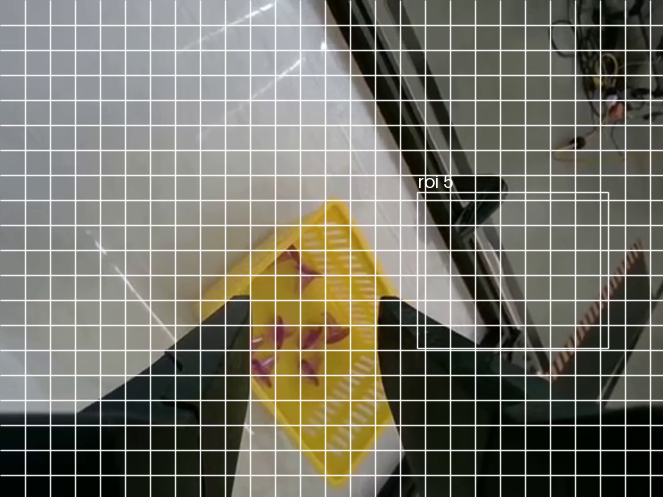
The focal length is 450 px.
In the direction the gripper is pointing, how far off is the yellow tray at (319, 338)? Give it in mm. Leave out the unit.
195
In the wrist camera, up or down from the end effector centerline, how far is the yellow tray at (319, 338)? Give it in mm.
127 down
